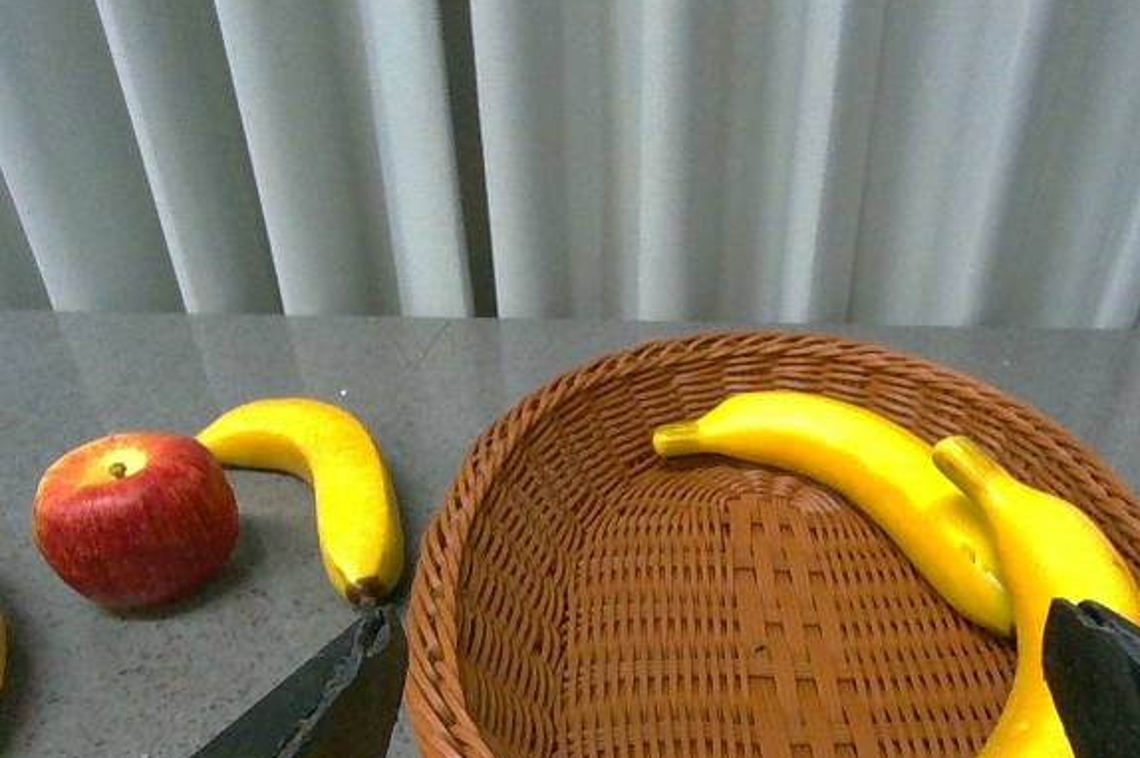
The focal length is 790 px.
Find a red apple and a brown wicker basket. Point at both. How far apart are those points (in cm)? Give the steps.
Red apple: pixel (140, 506), depth ≈ 30.3 cm
Brown wicker basket: pixel (690, 689), depth ≈ 27.7 cm
Difference in the image plane ≈ 21.9 cm
Depth difference = 30.3 − 27.7 = 2.6 cm
Straight-line distance = √(difference in the image plane² + depth difference²) = √(21.9² + 2.6²) = 22.1 cm
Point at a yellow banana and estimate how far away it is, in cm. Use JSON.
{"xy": [314, 441], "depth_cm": 38.6}
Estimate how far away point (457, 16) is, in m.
0.537
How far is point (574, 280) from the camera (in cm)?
64.1
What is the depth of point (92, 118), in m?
0.584
